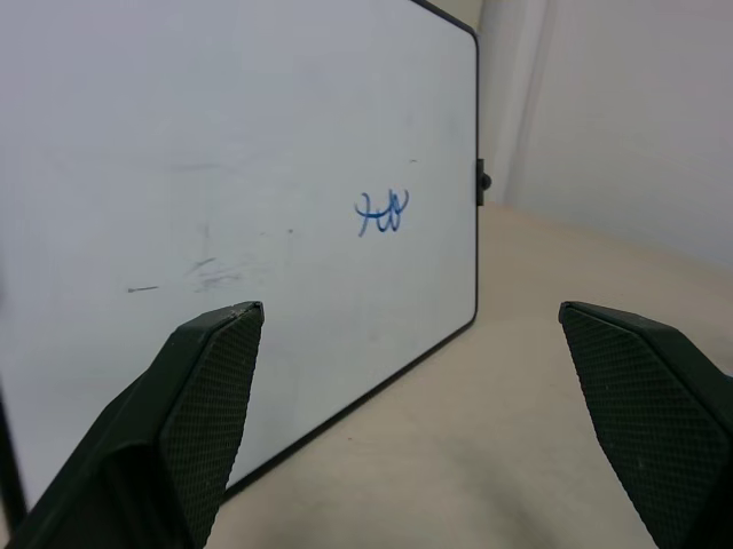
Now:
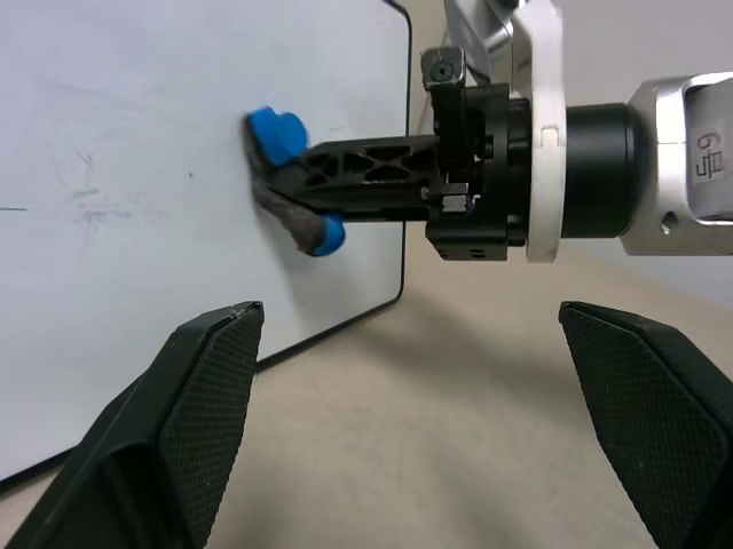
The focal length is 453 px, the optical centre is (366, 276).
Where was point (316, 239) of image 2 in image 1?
moved
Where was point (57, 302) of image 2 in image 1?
hidden
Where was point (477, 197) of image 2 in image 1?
moved
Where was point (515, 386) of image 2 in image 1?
hidden
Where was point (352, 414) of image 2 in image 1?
[450, 449]
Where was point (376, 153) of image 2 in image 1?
moved
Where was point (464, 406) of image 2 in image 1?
[561, 434]
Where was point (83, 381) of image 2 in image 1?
hidden
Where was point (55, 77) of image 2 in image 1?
[176, 159]
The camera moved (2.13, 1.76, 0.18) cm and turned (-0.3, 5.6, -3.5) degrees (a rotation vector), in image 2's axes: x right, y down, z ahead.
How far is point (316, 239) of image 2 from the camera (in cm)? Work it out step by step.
Match in image 1: it moved, so can't triangulate
Estimated depth ≈ 18.7 cm
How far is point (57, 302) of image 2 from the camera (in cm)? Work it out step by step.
Match in image 1: hidden, so can't triangulate
Estimated depth ≈ 14.1 cm
